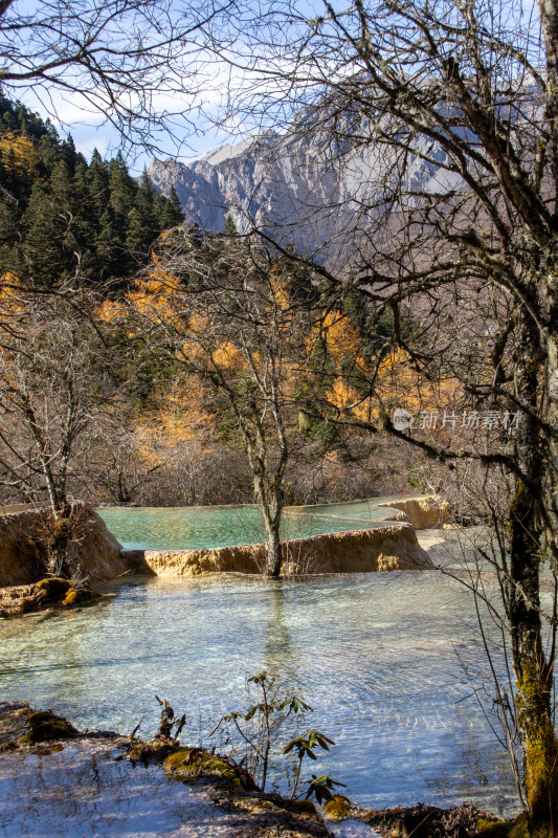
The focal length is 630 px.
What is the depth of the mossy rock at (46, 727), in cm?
346.3
